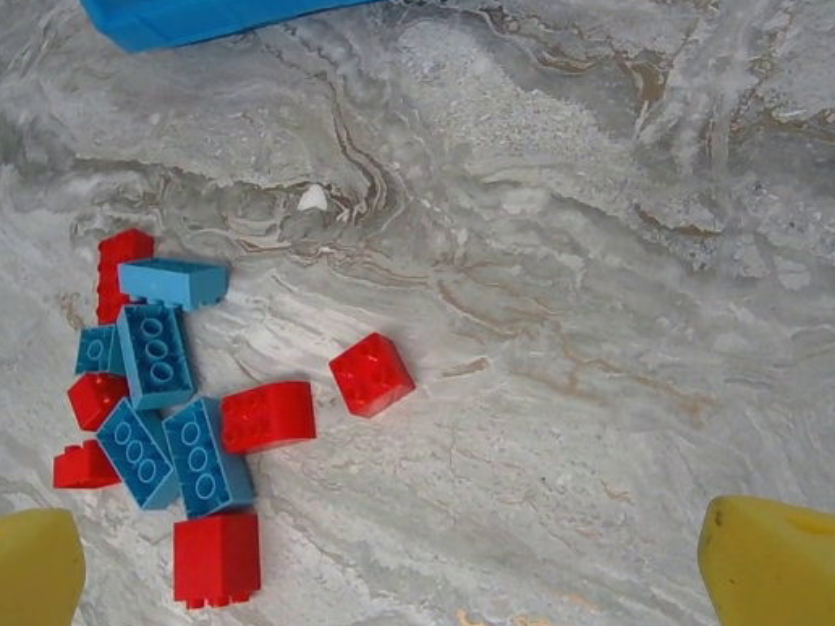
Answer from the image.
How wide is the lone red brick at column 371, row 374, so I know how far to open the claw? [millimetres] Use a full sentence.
The width of the lone red brick at column 371, row 374 is 35 mm.
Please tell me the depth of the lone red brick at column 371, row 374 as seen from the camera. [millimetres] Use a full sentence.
Along the camera's viewing axis, the lone red brick at column 371, row 374 is 316 mm out.
